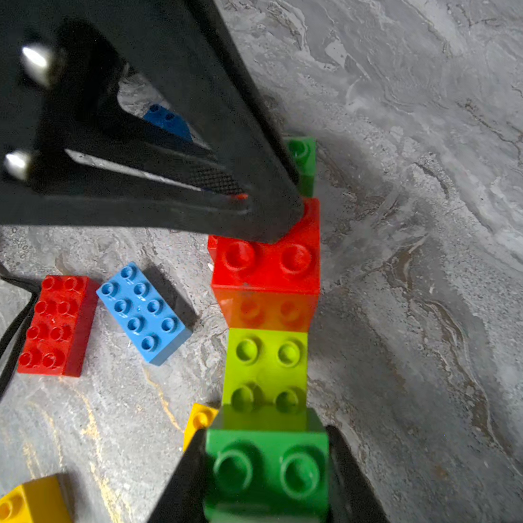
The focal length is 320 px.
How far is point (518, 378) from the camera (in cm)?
20.5
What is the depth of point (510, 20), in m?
0.323
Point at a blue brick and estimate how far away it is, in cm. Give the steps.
Position in the image: (134, 302)
Endpoints: (111, 277), (173, 351)
Size in pixels = √((173 − 111)² + (351 − 277)²) = 97 px
True size ≈ 6.6 cm
Distance from the camera = focal length × true size / size in pixels = 320 × 6.6 / 97 = 21.8 cm
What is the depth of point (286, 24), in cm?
34.0
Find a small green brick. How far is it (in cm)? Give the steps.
Position in the image: (266, 377)
Endpoints: (226, 368), (306, 373)
Size in pixels = √((306 − 226)² + (373 − 368)²) = 80 px
True size ≈ 2.8 cm
Distance from the camera = focal length × true size / size in pixels = 320 × 2.8 / 80 = 11.2 cm
